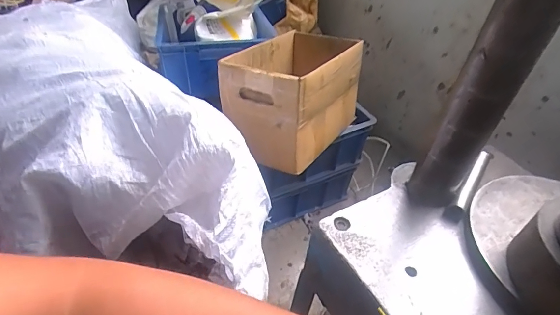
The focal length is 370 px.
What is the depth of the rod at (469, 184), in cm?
56.8
